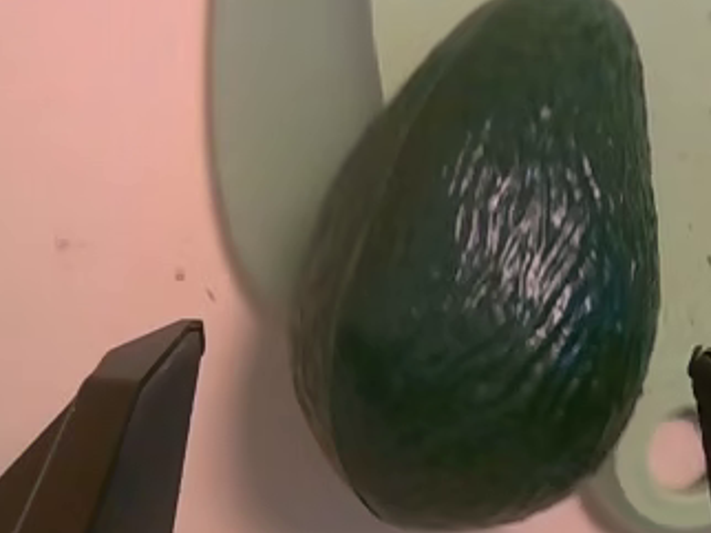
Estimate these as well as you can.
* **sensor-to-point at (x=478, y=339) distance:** 4.3 in.
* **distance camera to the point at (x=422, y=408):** 4.4 in.
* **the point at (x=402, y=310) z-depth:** 4.4 in.
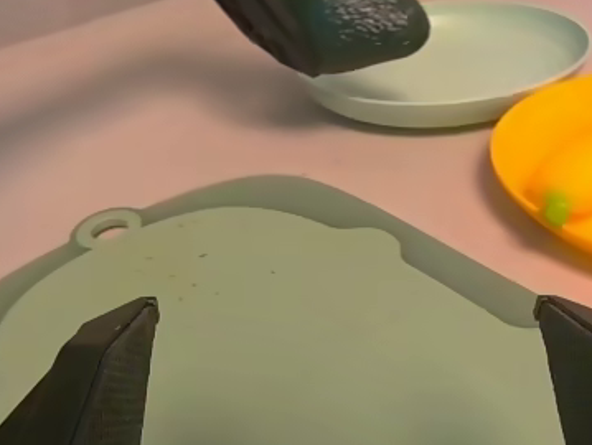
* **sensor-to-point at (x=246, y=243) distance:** 12.8 in.
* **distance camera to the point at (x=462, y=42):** 20.0 in.
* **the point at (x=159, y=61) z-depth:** 22.9 in.
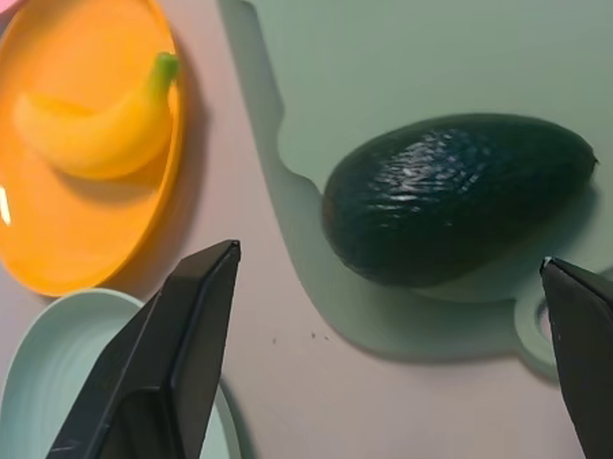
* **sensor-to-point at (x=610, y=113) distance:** 7.3 in.
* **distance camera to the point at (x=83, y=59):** 14.1 in.
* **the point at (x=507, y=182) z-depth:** 6.3 in.
